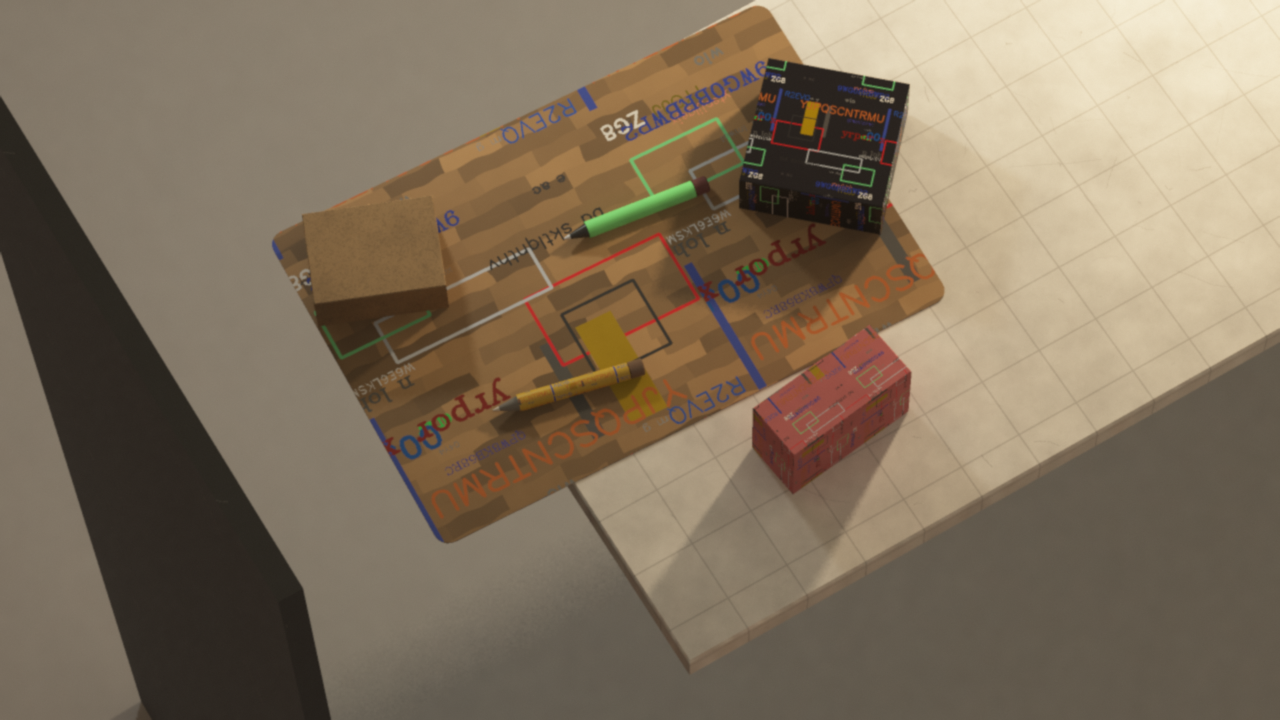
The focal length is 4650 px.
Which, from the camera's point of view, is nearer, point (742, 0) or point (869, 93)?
point (869, 93)

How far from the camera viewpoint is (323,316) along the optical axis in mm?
3936

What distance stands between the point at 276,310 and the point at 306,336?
44 mm

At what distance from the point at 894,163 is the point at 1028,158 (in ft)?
0.400

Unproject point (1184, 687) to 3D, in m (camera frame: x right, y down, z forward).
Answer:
(0.542, 0.326, 4.627)

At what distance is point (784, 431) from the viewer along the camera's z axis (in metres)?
3.817

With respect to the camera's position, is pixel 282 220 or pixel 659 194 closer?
pixel 659 194

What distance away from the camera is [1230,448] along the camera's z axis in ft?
15.545

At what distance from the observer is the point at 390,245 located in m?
3.936

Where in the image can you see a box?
(824, 146)

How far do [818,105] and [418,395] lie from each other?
0.424m

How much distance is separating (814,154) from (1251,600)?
94.5cm

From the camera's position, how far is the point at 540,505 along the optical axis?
472.4 cm

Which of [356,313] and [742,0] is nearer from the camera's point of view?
[356,313]

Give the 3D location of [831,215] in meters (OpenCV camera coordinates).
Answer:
(0.163, -0.123, 3.968)

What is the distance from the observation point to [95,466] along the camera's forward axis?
3901 millimetres

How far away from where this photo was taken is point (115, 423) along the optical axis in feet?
11.812

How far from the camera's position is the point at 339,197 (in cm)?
488.0
